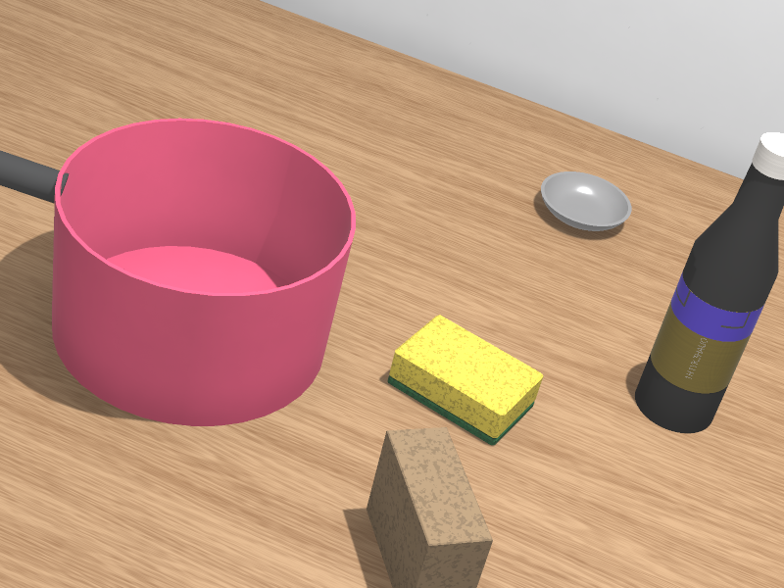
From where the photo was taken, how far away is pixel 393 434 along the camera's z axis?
2.918 feet

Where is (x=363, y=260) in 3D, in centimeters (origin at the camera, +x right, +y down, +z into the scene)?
(-2.3, -2.7, 114.4)

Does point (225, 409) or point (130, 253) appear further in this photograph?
point (130, 253)

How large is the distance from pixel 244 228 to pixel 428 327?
16.4 centimetres

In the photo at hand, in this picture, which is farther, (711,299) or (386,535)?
(711,299)

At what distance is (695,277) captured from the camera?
3.239 feet

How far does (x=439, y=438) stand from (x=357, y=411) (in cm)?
12.5

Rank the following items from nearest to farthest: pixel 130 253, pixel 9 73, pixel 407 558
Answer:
pixel 407 558 < pixel 130 253 < pixel 9 73

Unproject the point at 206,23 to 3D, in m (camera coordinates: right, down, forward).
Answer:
(-0.178, -0.259, 1.390)

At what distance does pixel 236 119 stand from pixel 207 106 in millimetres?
30

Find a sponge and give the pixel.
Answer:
[465, 379]

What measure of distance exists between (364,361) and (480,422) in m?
0.10

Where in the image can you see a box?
[426,513]

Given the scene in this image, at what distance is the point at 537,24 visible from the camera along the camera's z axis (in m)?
1.35

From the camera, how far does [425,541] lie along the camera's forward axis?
82.9cm

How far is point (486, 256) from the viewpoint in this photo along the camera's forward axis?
46.42 inches

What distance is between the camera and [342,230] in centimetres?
101.0

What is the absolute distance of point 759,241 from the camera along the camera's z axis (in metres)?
0.96

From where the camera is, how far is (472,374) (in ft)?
3.32
